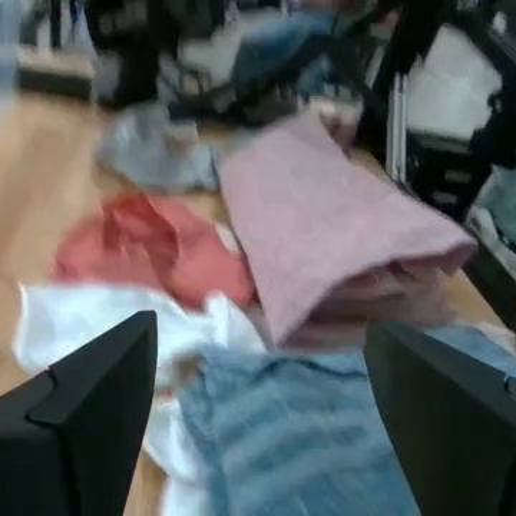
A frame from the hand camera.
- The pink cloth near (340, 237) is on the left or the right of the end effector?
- Right.
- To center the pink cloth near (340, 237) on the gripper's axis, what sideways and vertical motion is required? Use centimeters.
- 8.0 cm right, 4.9 cm down.
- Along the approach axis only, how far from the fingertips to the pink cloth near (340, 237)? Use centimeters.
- 24.5 cm.
